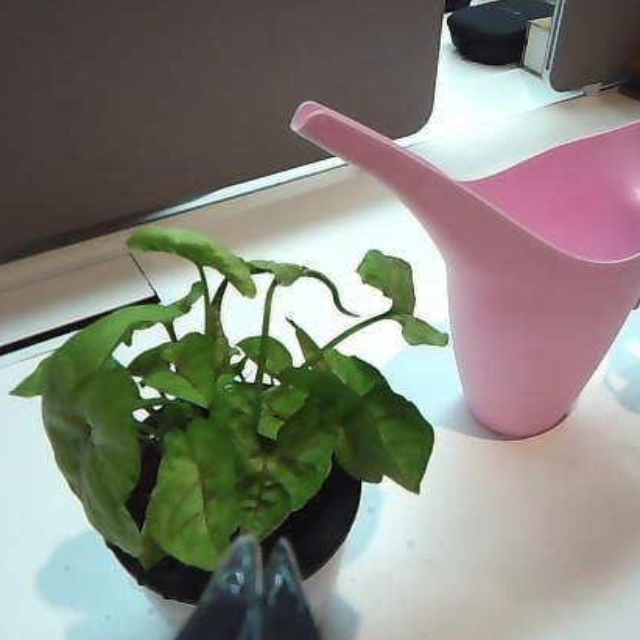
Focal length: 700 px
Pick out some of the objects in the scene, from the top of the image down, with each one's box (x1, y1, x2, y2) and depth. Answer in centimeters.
1. cardboard box: [522, 17, 551, 76]; 108.0 cm
2. green potted plant: [12, 226, 447, 603]; 28.7 cm

